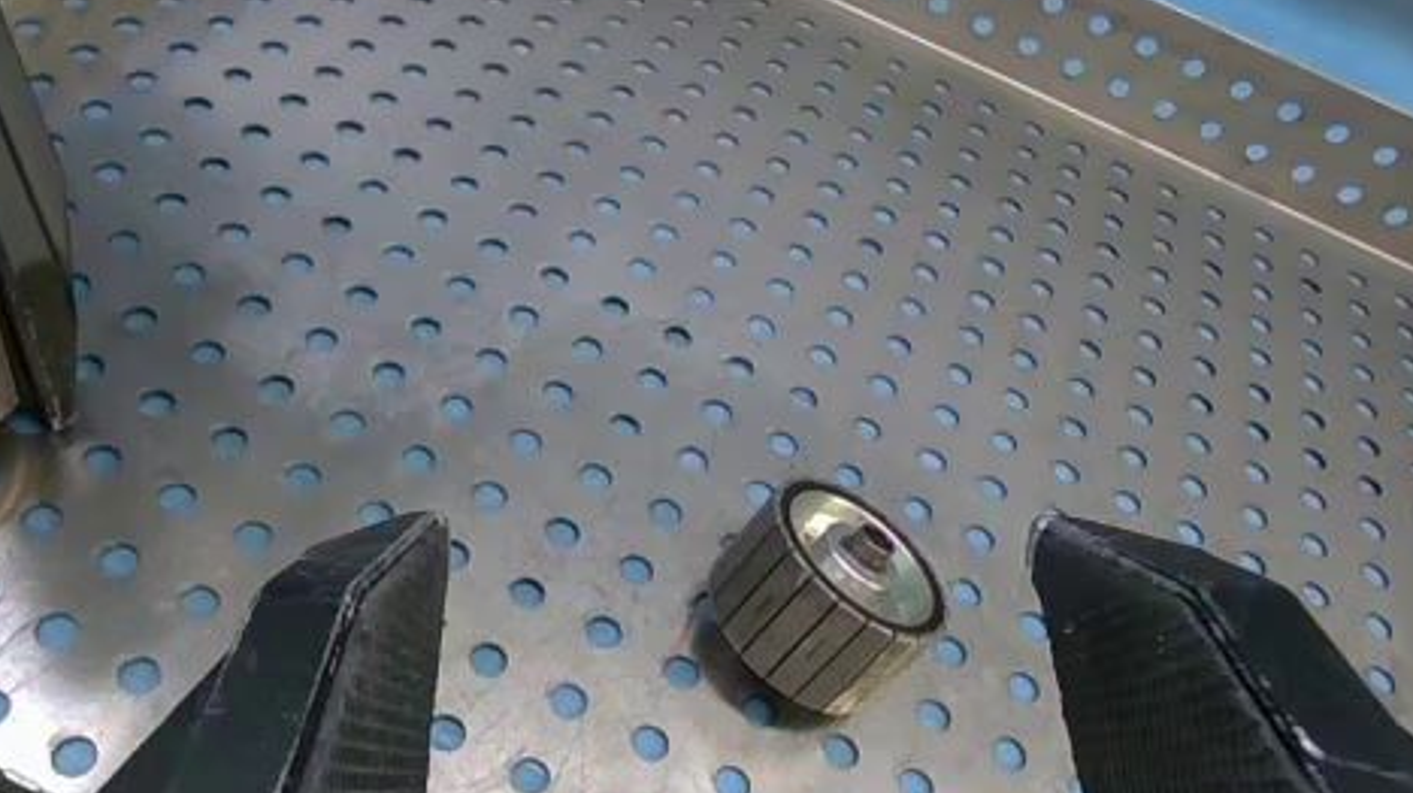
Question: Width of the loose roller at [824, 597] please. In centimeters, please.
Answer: 3.3

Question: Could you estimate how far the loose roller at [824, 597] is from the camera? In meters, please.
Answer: 0.187

